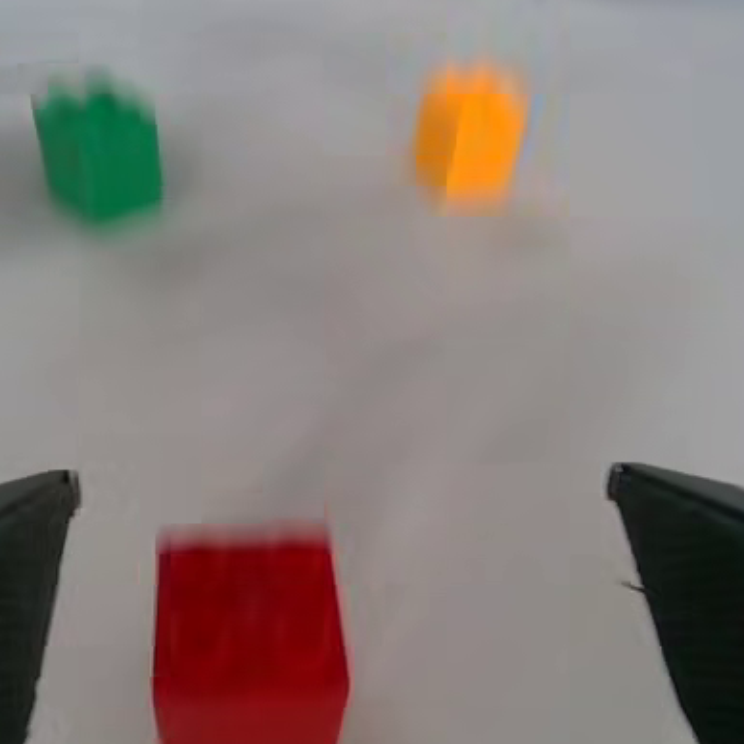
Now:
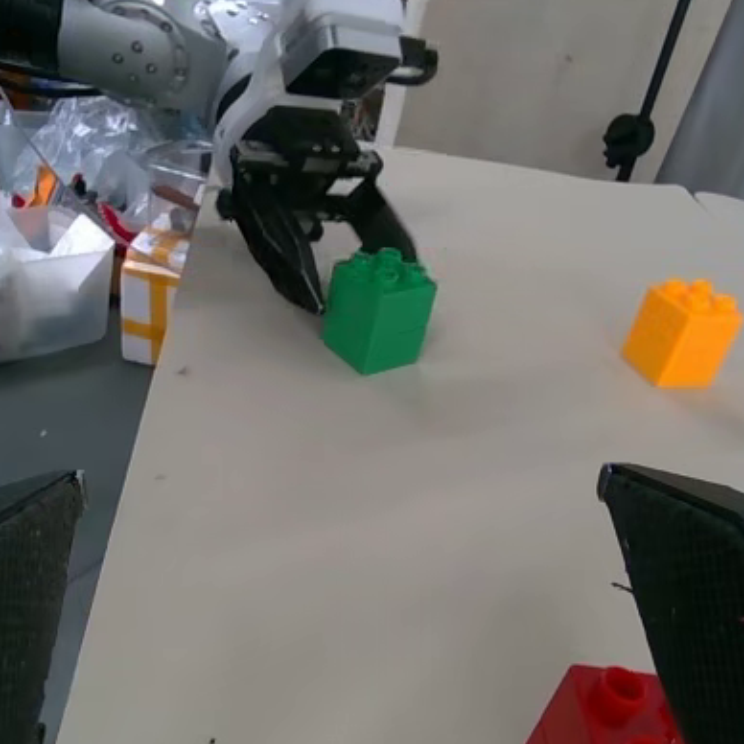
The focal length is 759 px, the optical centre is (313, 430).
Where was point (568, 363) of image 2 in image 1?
[346, 184]
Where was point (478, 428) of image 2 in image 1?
[218, 273]
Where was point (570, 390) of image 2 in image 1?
[341, 214]
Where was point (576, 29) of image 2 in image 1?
out of view
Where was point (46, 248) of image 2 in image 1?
out of view
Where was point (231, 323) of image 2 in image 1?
out of view
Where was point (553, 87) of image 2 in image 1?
out of view
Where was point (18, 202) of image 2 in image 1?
out of view
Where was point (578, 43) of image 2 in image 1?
out of view
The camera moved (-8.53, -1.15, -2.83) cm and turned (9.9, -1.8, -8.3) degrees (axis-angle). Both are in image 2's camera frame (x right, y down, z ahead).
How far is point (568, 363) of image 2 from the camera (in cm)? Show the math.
Same point in image 1: (346, 184)
Lens distortion: small
Corrected for the turn = (346, 184) rotated by (-9.9, 1.8, 8.3) degrees = (393, 330)
Disparity in x = 393 − 568 = -175 px
Pixels from centre = 393 − 313 = 80 px
Depth = (focal length × move right − pixels from centre × move ahead) / disparity = (759 × (-8.53) − 80 × (-2.83)) / (-175) = (-6474.27 − (-226.4)) / (-175) = -6247.87 / (-175) = 35.7 cm
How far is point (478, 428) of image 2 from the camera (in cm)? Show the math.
Same point in image 1: (218, 273)
Lens distortion: small
Corrected for the turn = (218, 273) rotated by (-9.9, 1.8, 8.3) degrees = (258, 396)
Disparity in x = 258 − 478 = -220 px
Pixels from centre = 258 − 313 = -55 px
Depth = (focal length × move right − pixels from centre × move ahead) / disparity = (759 × (-8.53) − (-55) × (-2.83)) / (-220) = (-6474.27 − 155.65) / (-220) = -6629.92 / (-220) = 30.1 cm
